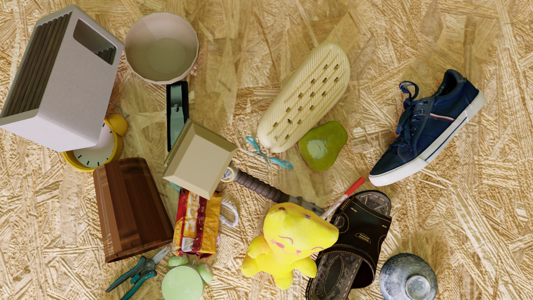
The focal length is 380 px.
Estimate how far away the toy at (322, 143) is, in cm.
77.9
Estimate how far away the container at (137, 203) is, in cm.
72.4
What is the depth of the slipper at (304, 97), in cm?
77.5
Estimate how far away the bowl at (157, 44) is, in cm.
79.6
